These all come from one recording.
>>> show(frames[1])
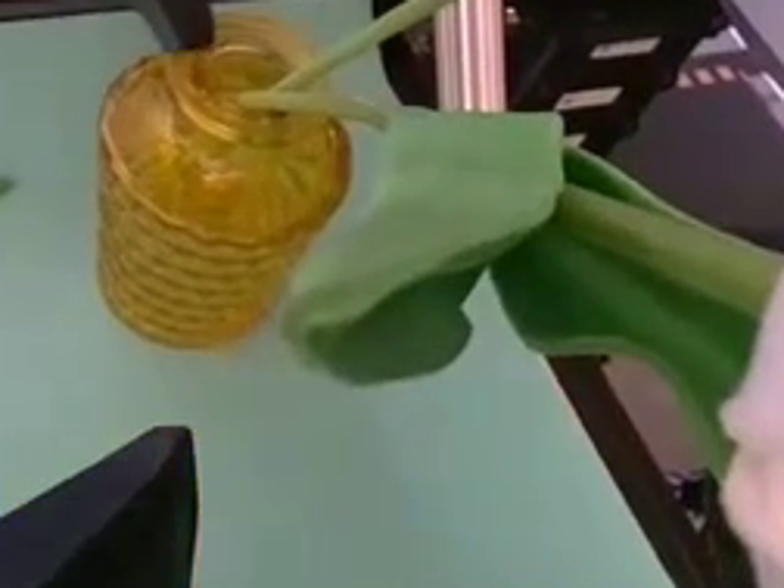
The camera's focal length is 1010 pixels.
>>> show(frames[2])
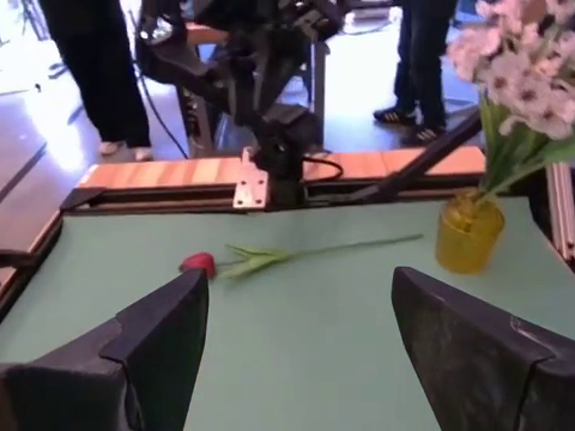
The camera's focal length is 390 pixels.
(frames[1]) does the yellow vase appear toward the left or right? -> Left
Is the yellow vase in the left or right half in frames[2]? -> Right
